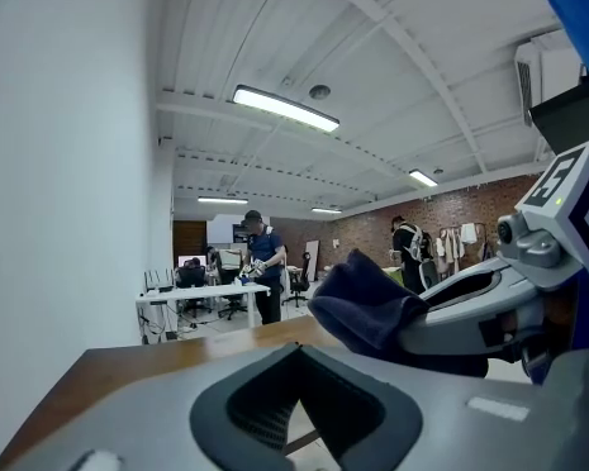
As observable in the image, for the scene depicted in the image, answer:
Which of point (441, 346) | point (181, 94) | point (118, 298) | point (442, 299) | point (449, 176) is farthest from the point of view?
point (449, 176)

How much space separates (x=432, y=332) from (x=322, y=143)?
295.6 centimetres

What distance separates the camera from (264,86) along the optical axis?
1779 mm

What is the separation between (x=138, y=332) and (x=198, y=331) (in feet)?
4.489

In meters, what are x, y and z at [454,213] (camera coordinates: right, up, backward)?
(3.678, 0.582, -3.682)

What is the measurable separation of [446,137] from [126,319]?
4.524m

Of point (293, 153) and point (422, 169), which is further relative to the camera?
point (422, 169)

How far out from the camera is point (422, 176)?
3.264m

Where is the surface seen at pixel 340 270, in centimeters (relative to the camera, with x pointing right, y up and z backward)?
(3.6, -2.7, -14.6)

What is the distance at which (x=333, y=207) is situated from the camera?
5306 mm

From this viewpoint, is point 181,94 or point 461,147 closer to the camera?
point 181,94

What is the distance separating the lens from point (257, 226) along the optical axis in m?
2.134

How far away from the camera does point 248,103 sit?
1.545m

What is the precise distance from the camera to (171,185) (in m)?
2.485

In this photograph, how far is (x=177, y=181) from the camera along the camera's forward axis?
381.7cm

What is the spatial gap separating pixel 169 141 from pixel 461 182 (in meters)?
5.774

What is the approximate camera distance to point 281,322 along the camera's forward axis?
869 millimetres

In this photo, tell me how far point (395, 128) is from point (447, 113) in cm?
77.7

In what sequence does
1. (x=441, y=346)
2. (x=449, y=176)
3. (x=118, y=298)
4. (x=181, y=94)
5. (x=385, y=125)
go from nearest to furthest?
(x=441, y=346) → (x=118, y=298) → (x=181, y=94) → (x=385, y=125) → (x=449, y=176)

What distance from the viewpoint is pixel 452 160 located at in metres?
3.183

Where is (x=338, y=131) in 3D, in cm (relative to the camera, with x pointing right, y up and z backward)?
(64.8, 155.6, -264.1)

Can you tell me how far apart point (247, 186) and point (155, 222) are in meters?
2.602

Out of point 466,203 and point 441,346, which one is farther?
point 466,203
